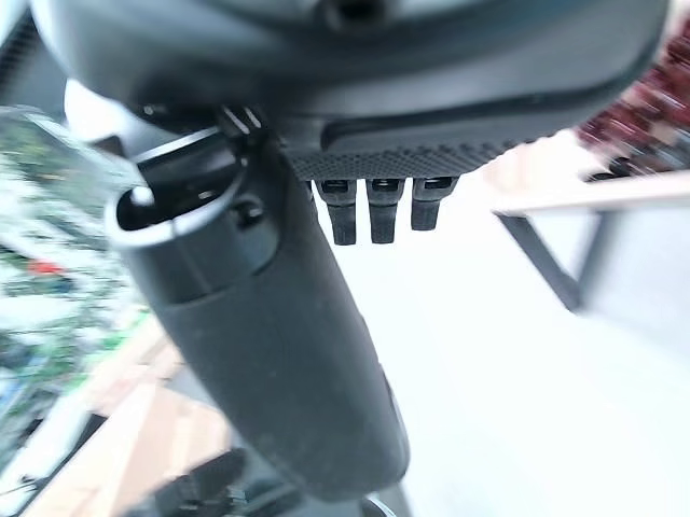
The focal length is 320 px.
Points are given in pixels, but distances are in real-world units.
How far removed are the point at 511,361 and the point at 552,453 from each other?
171 mm

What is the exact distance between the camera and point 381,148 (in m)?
0.061

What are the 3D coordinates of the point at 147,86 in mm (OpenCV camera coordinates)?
(-27, -25, 45)

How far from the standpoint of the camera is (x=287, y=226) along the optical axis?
54 millimetres

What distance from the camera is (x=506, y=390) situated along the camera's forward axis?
620 millimetres

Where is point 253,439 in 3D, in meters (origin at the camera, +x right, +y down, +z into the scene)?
(-0.018, 0.036, 0.068)

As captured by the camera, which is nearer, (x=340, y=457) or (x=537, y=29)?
(x=537, y=29)

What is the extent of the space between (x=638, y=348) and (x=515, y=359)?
0.190 metres

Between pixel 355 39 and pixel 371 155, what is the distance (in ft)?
0.114

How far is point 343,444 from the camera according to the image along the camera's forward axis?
7.0cm

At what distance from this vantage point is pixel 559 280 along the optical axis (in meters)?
0.558

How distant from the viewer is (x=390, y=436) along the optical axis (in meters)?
0.076

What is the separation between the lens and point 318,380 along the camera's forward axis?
62 millimetres

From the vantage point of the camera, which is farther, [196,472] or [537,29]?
[196,472]

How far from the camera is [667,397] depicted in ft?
1.479

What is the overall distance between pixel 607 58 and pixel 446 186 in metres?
0.083

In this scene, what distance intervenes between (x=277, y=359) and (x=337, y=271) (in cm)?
2.0

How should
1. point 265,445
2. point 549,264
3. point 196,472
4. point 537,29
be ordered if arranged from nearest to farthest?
point 537,29 < point 265,445 < point 196,472 < point 549,264

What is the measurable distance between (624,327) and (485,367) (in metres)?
0.246

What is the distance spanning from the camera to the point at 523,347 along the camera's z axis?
641mm

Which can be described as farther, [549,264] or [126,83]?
[549,264]

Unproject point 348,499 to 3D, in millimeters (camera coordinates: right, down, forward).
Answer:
(2, 58, 81)

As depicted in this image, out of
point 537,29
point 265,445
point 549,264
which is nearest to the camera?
point 537,29
